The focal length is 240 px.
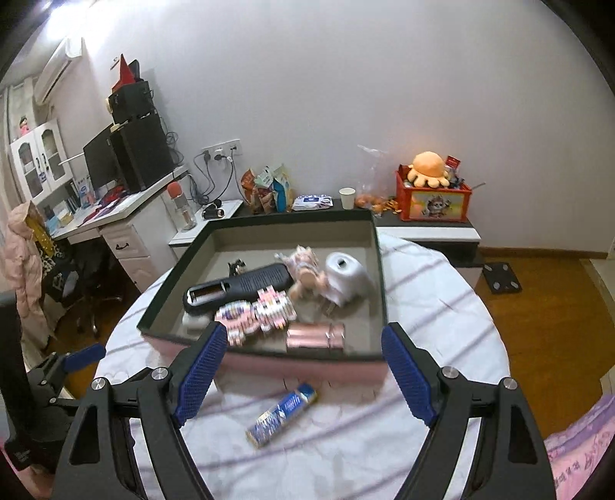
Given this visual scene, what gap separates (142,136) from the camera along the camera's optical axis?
851mm

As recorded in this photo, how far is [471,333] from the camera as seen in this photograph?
21.4 centimetres

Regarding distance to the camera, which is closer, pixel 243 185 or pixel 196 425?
pixel 196 425

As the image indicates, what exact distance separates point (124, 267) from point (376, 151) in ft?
4.517

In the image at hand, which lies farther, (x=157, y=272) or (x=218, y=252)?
(x=157, y=272)

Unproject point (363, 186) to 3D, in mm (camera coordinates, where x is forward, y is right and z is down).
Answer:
(1052, 281, -363)

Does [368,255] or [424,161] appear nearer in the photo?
[368,255]

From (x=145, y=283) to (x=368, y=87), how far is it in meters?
1.486

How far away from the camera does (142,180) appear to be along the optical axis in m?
0.910

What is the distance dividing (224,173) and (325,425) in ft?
4.177

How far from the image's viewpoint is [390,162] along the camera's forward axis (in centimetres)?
100.9

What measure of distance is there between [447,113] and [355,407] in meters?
1.188

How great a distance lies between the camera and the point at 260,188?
109.4 cm

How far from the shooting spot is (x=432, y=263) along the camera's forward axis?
308mm

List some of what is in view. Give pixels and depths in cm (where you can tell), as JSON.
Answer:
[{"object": "monitor", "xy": [100, 158]}, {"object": "doll", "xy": [306, 268], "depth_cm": 25.9}, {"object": "rose-gold tube", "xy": [315, 335], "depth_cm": 20.5}, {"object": "blue tube", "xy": [282, 412], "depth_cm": 18.4}, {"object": "red toy bin", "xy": [432, 195], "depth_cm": 84.9}, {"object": "black case", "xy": [238, 286], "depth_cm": 29.5}]

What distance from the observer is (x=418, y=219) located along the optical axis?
941 millimetres

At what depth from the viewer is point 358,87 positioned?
0.809 m

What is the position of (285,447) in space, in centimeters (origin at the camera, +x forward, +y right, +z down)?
(16.6, -1.6, 16.5)
